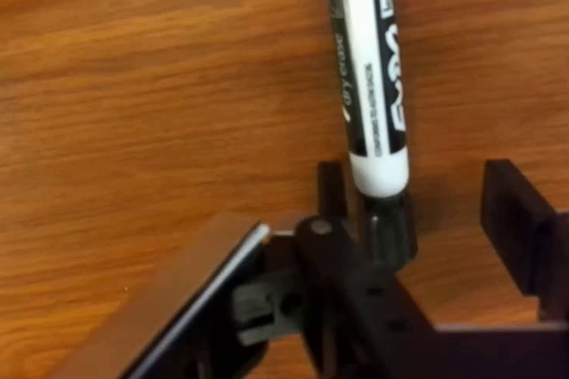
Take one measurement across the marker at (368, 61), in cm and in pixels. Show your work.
Real size ~ 1.9 cm
Edges: (338, 64), (400, 58)
Size in pixels = sqrt((400 - 338)**2 + (64 - 58)**2) = 62 px
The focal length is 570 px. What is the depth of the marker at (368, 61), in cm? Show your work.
Depth = focal length * real size / size in pixels = 570 * 1.9 / 62 = 17.5 cm
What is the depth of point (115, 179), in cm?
19.2
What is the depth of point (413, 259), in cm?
19.9
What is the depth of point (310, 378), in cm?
21.8
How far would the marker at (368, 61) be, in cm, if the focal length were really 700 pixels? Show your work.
Depth = focal length * real size / size in pixels = 700 * 1.9 / 62 = 21.5 cm
